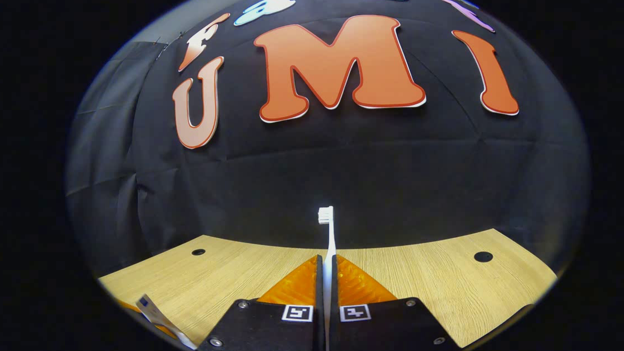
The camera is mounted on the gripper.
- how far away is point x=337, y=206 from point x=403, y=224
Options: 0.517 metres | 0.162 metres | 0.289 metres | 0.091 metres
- 0.162 metres
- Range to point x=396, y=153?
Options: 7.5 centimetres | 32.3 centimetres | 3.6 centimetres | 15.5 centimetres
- 32.3 centimetres
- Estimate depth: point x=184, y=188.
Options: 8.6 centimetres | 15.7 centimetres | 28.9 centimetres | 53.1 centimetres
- 53.1 centimetres
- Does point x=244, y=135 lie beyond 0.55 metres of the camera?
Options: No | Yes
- No
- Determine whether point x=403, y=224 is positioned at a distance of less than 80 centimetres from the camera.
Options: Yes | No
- Yes
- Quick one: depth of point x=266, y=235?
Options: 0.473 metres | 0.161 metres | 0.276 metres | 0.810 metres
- 0.473 metres
